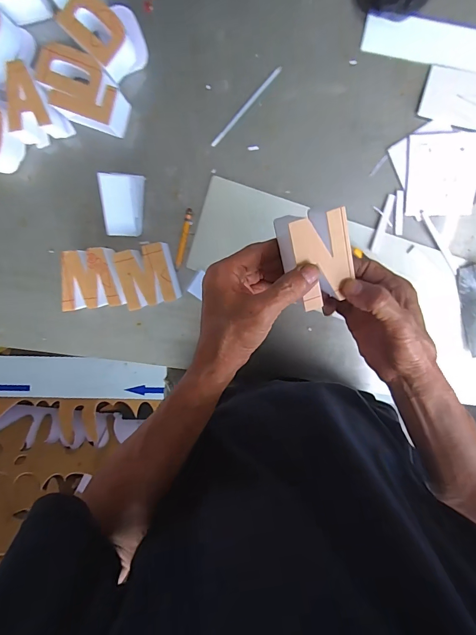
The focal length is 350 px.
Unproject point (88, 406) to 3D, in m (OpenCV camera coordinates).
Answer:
(-0.559, 0.330, 1.300)

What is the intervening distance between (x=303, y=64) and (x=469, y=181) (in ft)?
0.921

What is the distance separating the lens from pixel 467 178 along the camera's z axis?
48.8 centimetres

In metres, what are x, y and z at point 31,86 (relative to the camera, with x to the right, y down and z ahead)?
(-0.268, -0.300, 0.452)

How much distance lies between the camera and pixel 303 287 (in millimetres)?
295

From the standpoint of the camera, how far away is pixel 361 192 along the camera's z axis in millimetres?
502

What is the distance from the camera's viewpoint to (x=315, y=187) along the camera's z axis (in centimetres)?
50.4

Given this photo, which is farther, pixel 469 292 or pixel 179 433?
pixel 469 292

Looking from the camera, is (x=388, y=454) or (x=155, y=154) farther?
(x=155, y=154)

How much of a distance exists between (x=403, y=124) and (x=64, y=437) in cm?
133.6

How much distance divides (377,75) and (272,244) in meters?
0.325

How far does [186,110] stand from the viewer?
49.0 cm

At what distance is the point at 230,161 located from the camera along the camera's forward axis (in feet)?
1.633

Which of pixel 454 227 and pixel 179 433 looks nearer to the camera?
pixel 179 433

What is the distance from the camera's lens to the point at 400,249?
50.8 centimetres

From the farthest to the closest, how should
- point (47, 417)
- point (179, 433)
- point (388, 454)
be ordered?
1. point (47, 417)
2. point (388, 454)
3. point (179, 433)

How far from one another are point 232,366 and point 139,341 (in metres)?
0.275

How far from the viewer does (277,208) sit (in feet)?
1.660

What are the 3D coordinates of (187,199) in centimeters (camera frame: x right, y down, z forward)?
(-7.4, -17.1, 50.5)

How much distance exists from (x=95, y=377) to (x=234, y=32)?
1175 mm

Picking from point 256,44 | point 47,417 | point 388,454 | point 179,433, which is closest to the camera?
point 179,433

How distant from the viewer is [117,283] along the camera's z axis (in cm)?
48.9

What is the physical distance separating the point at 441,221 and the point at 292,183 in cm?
21.9
